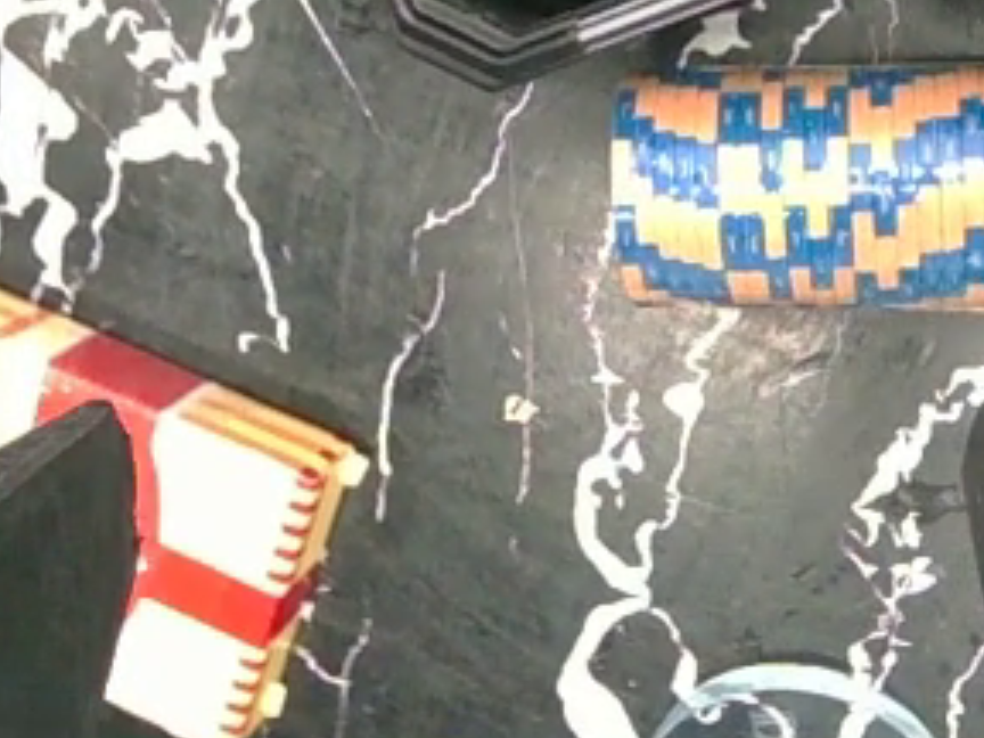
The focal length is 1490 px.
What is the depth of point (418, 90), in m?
0.276
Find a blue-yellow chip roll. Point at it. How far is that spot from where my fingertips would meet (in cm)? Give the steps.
Where the fingertips would meet: pixel (554, 421), depth ≈ 14.9 cm
Blue-yellow chip roll: pixel (818, 182), depth ≈ 22.4 cm
Ahead = object depth - fingertip depth = 22.4 - 14.9 = 7.5 cm
Right of the fingertips ≈ 3.9 cm
Down from the fingertips ≈ -2.6 cm
Straight-line distance = √(ahead² + right² + down²) = √(7.5² + 3.9² + (-2.6)²) = 8.8 cm
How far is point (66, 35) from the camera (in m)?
0.289
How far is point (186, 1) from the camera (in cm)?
28.2
